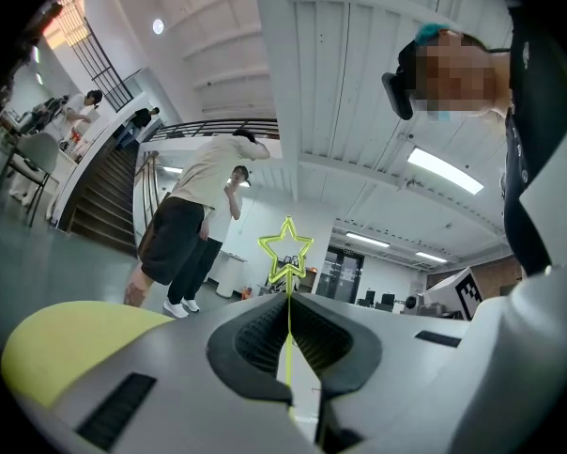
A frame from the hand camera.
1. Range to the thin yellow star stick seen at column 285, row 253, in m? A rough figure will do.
Approximately 2.8 m
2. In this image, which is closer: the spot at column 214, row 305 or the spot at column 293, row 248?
The spot at column 214, row 305
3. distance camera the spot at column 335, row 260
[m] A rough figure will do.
Approximately 4.5 m
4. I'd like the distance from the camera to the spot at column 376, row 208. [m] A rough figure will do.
Approximately 2.6 m
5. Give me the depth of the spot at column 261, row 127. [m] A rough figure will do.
Approximately 2.8 m
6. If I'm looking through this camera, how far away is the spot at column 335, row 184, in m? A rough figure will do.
Approximately 2.5 m
